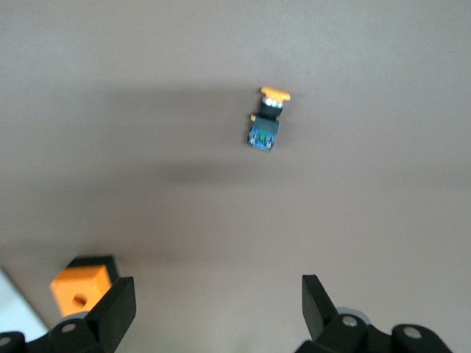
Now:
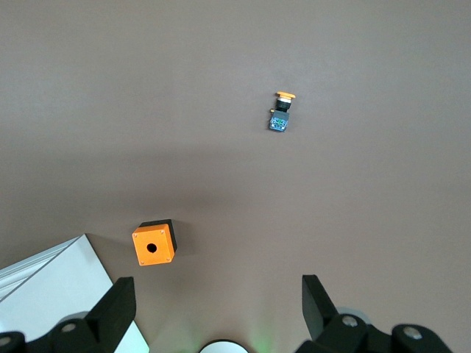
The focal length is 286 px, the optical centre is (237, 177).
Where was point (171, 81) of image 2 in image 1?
[98, 64]
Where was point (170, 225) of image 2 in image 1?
[109, 264]
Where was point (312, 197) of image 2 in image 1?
[307, 238]
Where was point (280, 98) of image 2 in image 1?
[266, 100]
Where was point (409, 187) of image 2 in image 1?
[448, 232]
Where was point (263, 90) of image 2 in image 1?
[242, 83]
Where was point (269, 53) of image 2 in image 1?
[252, 22]
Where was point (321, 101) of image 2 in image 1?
[332, 104]
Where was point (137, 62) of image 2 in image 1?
[42, 30]
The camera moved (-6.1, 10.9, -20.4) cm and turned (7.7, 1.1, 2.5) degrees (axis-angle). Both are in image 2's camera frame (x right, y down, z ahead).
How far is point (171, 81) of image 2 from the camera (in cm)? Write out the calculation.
In image 1: (98, 64)
Lens distortion: small
Corrected for the turn = (98, 64) rotated by (-7.7, -1.1, -2.5) degrees = (93, 112)
Parallax in x = 93 − 171 = -78 px
Pixels from centre = 93 − 237 = -144 px
Depth = (focal length × move right − pixels from centre × move ahead) ÷ parallax = (286 × (-6.1) − (-144) × (-20.4)) ÷ (-78) = (-1744.6 − 2937.6) ÷ (-78) = -4682.2 ÷ (-78) = 60.0 cm
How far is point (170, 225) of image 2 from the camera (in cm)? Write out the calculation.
In image 1: (109, 264)
Lens distortion: small
Corrected for the turn = (109, 264) rotated by (-7.7, -1.1, -2.5) degrees = (100, 315)
Parallax in y = 315 − 225 = 90 px
Pixels from centre = 315 − 177 = 138 px
Depth = (focal length × move down − pixels from centre × move ahead) ÷ parallax = (286 × 10.9 − 138 × (-20.4)) ÷ 90 = (3117.4 − (-2815.2)) ÷ 90 = 5932.6 ÷ 90 = 65.9 cm
